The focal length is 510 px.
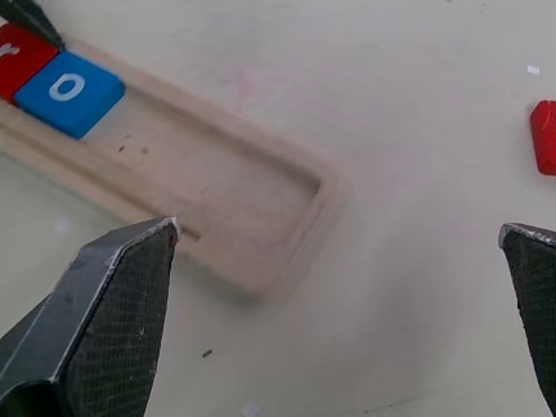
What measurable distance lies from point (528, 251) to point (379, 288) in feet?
0.282

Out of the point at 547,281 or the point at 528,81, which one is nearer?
the point at 547,281

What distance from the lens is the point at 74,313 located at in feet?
0.211

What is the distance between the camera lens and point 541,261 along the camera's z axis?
86mm

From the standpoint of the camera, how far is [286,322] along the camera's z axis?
0.557 feet

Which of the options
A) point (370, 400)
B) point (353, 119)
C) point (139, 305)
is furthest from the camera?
point (353, 119)

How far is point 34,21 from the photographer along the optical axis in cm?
21.9

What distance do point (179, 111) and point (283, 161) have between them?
2.05 inches

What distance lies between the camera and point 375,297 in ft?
0.565

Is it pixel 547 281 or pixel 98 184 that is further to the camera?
pixel 98 184

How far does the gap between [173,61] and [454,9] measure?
0.460 feet

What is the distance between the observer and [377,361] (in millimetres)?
160

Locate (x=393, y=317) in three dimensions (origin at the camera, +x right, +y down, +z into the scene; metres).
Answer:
(0.039, 0.036, 0.168)

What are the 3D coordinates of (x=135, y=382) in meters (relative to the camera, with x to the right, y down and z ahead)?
(-0.022, 0.027, 0.078)

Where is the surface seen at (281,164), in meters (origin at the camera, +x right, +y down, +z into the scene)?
(0.002, -0.018, 0.205)

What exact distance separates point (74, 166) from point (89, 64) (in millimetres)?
48

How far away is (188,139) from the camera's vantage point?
212mm

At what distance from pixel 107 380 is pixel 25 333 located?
0.040 ft

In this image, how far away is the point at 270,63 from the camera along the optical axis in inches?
9.19

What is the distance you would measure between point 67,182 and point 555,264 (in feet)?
0.564

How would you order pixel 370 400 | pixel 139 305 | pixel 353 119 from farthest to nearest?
pixel 353 119
pixel 370 400
pixel 139 305

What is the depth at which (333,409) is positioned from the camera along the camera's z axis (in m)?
0.153

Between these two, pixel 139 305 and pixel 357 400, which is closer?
pixel 139 305
